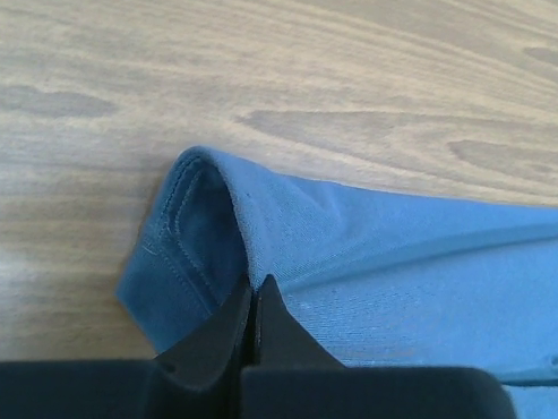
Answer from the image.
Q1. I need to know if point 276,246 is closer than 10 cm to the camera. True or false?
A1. false

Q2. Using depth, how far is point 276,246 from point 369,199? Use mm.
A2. roughly 65 mm

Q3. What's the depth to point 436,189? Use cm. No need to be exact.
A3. roughly 24 cm

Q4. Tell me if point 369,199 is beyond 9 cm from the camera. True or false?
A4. true

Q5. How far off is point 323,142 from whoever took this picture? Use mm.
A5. roughly 212 mm

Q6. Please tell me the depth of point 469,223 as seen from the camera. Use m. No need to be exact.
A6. roughly 0.24 m

